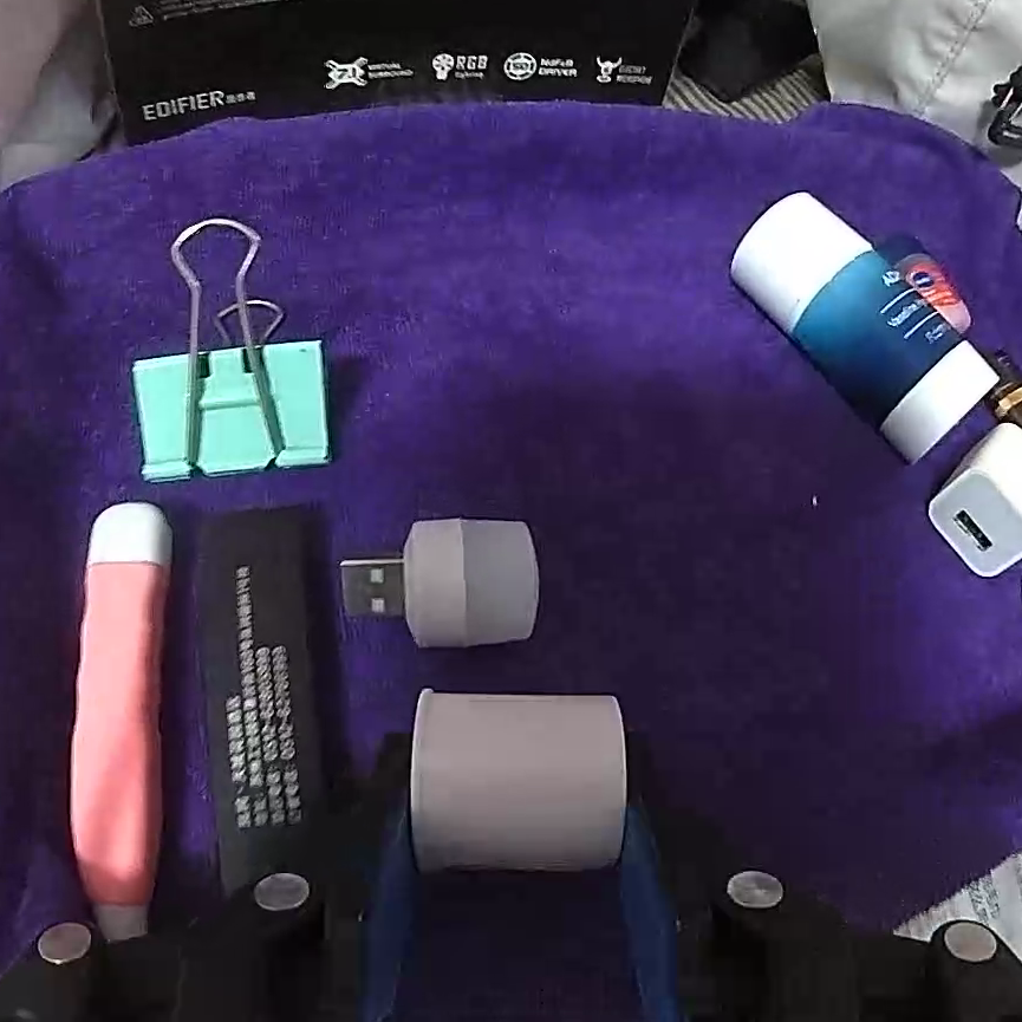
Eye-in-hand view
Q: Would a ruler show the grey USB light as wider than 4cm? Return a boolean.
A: False
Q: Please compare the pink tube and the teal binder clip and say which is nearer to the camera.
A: The pink tube.
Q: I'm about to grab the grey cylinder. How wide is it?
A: 3.1cm.
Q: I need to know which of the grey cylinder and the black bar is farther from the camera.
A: The black bar.
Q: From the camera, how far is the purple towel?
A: 16.8cm.
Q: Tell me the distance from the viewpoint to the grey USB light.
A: 12.2cm.
